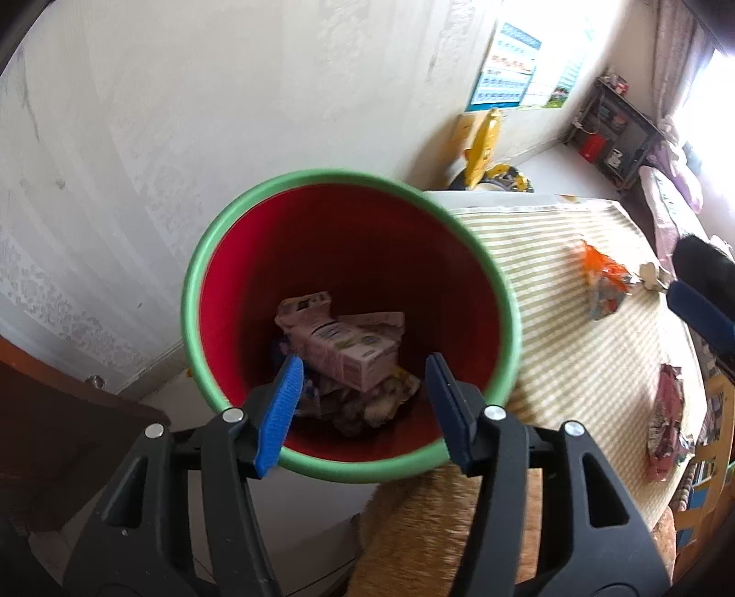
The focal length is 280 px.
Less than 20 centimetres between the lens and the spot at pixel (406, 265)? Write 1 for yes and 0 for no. 0
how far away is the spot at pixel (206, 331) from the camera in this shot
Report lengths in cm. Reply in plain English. Looking through the camera, the spot at pixel (206, 331) is about 17.5 centimetres away.
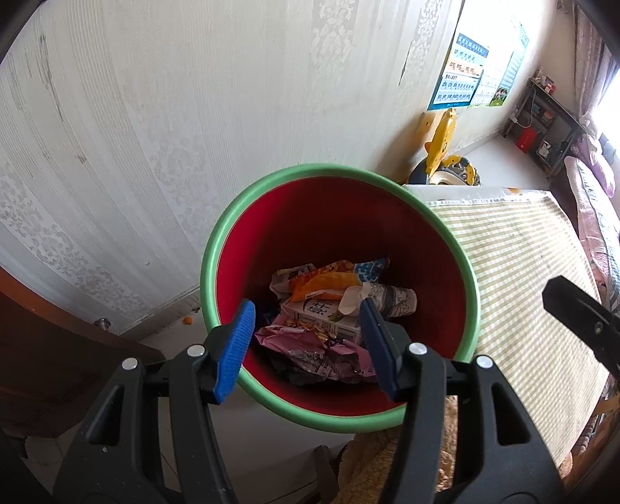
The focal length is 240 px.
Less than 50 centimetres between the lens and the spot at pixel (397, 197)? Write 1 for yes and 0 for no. 1
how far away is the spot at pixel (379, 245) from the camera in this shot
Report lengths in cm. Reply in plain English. Looking through the camera, the spot at pixel (379, 245) is about 29.1 centimetres away.
